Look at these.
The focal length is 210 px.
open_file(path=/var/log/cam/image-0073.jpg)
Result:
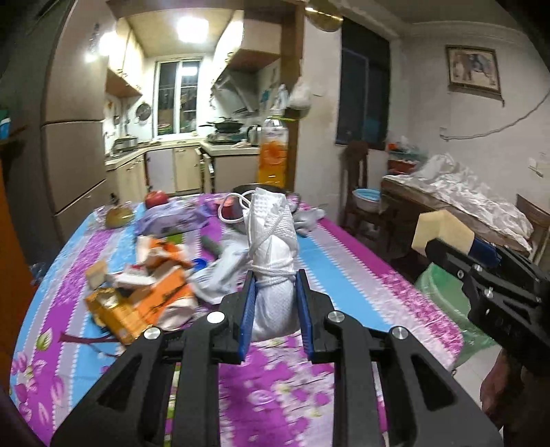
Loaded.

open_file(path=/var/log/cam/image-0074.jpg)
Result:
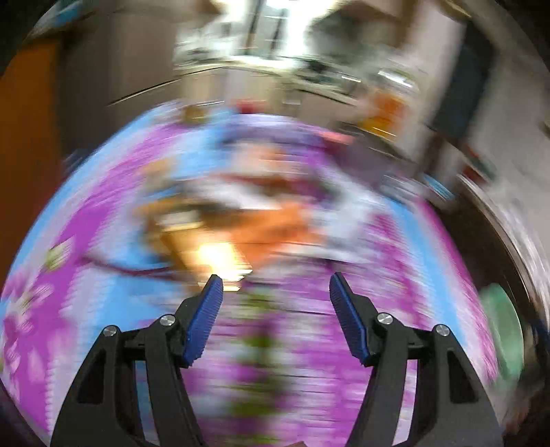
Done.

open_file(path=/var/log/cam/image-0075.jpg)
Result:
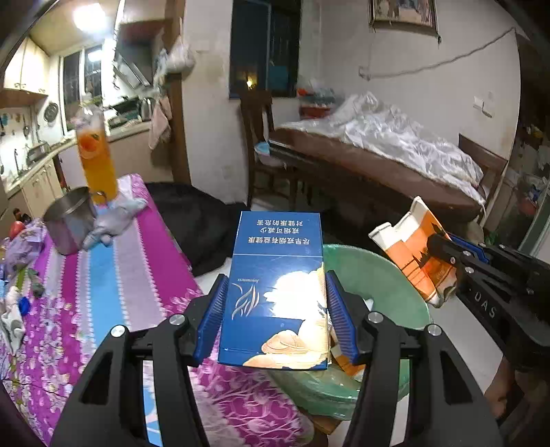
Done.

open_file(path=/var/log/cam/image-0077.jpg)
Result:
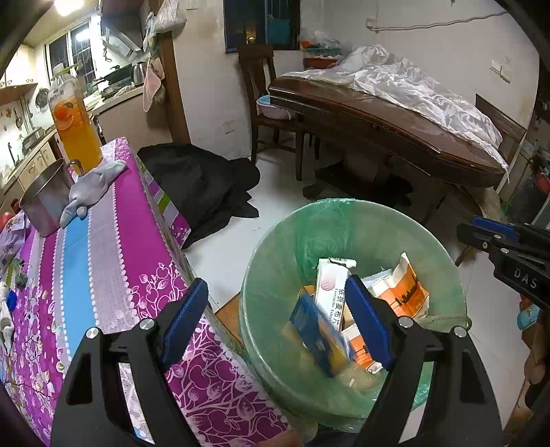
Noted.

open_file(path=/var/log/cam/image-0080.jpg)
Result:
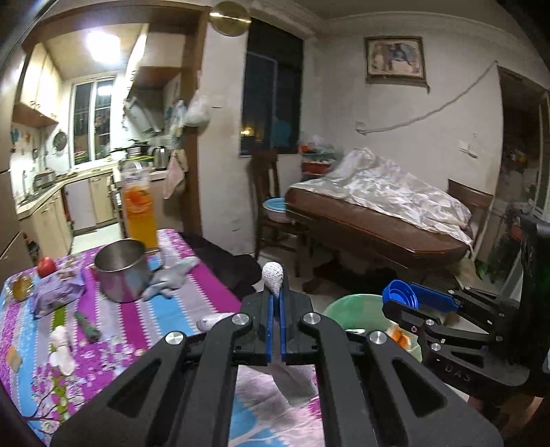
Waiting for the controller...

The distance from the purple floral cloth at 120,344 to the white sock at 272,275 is 0.36 m.
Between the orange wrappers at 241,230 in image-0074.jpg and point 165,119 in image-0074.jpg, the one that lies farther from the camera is point 165,119 in image-0074.jpg.
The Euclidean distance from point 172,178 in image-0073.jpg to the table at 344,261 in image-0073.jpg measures 2.94 m.
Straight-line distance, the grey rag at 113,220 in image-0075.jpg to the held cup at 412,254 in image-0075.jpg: 0.46 m.
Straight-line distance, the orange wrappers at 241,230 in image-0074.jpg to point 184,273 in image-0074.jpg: 0.07 m.
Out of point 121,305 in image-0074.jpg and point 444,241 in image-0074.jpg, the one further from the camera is point 444,241 in image-0074.jpg.
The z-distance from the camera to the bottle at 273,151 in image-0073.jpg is 0.58 m.
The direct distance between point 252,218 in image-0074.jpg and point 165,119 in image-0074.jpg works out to 0.43 m.
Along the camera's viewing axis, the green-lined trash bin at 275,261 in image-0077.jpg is 0.24 m out.
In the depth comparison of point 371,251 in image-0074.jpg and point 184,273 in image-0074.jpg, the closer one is point 184,273 in image-0074.jpg.
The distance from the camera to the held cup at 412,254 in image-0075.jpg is 0.15 m.
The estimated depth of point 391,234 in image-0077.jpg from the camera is 0.26 m.
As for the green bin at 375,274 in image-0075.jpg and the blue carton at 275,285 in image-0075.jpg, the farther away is the green bin.
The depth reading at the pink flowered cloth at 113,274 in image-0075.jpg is 0.25 m.
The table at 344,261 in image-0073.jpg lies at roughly 0.42 m from the camera.
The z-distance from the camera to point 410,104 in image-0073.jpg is 1.69 m.
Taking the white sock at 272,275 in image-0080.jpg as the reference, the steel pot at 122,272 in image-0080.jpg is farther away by 0.22 m.
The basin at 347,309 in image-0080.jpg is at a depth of 0.44 m.
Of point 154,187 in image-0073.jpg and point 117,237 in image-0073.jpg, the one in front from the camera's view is point 117,237 in image-0073.jpg.
